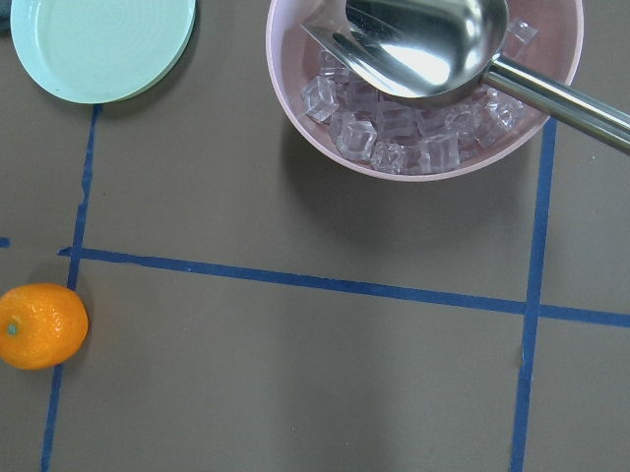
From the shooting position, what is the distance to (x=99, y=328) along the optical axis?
41.7 centimetres

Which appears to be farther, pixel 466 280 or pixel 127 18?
pixel 127 18

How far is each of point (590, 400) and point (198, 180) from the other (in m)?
0.370

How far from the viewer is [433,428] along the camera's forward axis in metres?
0.367

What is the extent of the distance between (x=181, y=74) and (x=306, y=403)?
31.7cm

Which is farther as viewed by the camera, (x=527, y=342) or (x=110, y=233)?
(x=110, y=233)

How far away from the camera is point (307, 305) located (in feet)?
1.276

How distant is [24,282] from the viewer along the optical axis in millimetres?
432

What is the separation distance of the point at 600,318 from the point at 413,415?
165 mm

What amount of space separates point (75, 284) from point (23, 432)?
146 mm

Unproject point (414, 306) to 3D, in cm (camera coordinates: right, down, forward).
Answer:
(8.1, 5.9, 37.5)

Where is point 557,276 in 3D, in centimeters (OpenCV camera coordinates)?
(19.1, 3.4, 36.0)

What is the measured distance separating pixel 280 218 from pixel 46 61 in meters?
0.279

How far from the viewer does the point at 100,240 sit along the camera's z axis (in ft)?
1.389

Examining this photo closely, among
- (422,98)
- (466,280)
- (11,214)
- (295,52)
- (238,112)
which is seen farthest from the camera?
(11,214)

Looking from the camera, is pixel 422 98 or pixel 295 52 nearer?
pixel 422 98

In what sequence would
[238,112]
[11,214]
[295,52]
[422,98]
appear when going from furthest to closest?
[11,214] → [238,112] → [295,52] → [422,98]

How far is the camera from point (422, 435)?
0.368m

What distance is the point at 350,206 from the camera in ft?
1.276

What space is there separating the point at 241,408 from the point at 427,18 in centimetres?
33.7

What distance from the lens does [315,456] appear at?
380mm

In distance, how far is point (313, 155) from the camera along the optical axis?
397 mm

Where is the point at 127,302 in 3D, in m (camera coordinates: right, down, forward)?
(-0.172, 0.062, 0.415)
